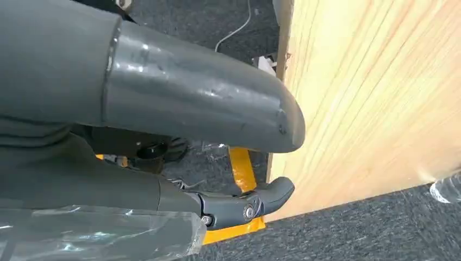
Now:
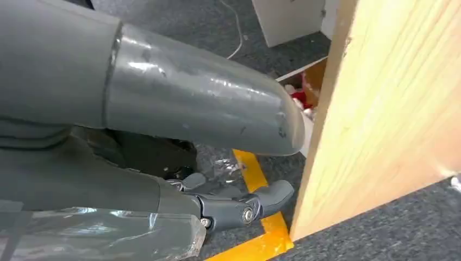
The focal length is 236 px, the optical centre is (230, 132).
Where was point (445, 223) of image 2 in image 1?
[413, 225]
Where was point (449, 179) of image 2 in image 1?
[429, 185]
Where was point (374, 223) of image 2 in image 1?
[345, 217]
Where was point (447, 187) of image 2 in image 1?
[425, 192]
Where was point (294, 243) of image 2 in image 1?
[266, 224]
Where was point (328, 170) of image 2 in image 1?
[289, 166]
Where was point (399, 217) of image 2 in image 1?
[370, 214]
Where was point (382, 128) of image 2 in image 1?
[343, 134]
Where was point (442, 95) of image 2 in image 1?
[406, 110]
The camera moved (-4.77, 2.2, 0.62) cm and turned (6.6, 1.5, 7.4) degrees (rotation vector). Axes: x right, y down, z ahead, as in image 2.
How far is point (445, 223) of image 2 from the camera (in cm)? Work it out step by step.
Same point in image 1: (413, 225)
Lens distortion: small
With the camera's turn undone = (413, 225) rotated by (-6.6, -1.5, -7.4) degrees = (424, 230)
Parallax in x = 424 − 445 = -21 px
Pixels from centre = 424 − 230 = 194 px
Depth = (focal length × move right − pixels from centre × move ahead) / parallax = (236 × (-4.77) − 194 × 0.62) / (-21) = (-1125.72 − 120.28) / (-21) = -1246 / (-21) = 59.3 cm
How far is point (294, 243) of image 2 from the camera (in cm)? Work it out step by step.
Same point in image 1: (266, 224)
Lens distortion: small
With the camera's turn undone = (266, 224) rotated by (-6.6, -1.5, -7.4) degrees = (275, 251)
Parallax in x = 275 − 294 = -19 px
Pixels from centre = 275 − 230 = 45 px
Depth = (focal length × move right − pixels from centre × move ahead) / parallax = (236 × (-4.77) − 45 × 0.62) / (-19) = (-1125.72 − 27.9) / (-19) = -1153.62 / (-19) = 60.7 cm
